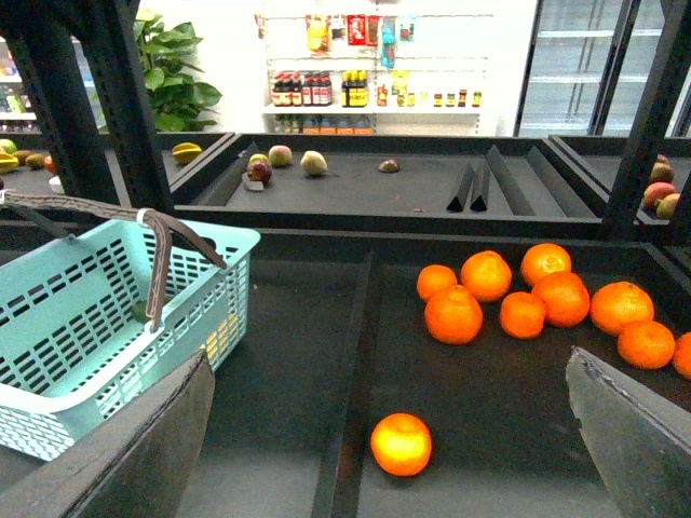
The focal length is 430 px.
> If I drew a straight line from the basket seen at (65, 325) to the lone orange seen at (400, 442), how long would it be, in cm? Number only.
53.0
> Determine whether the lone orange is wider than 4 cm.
Yes
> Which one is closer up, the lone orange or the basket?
lone orange
